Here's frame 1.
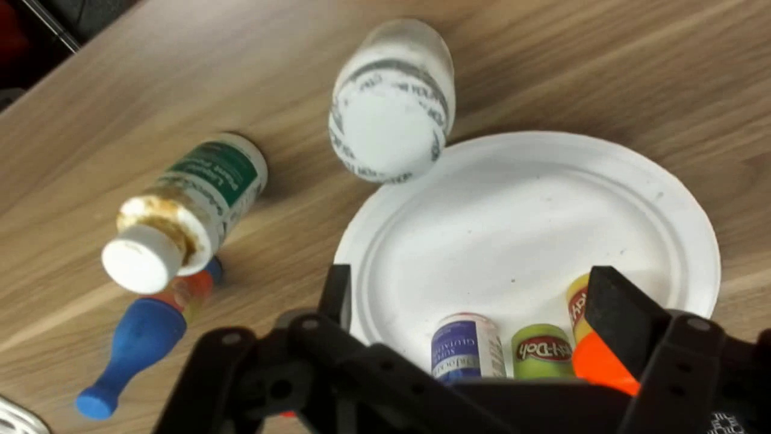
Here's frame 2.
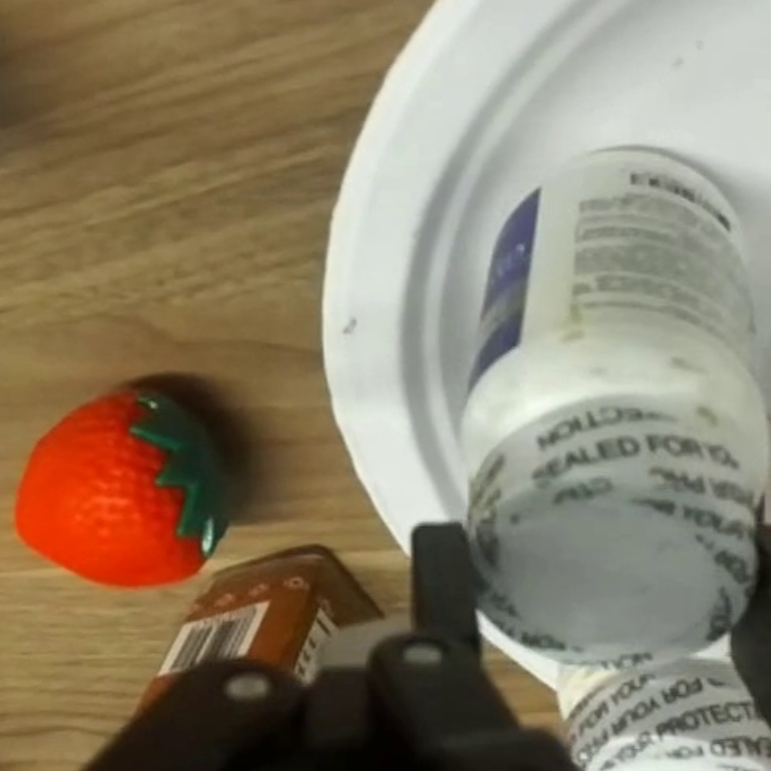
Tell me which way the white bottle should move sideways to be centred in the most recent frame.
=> left
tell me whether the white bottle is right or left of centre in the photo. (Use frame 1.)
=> left
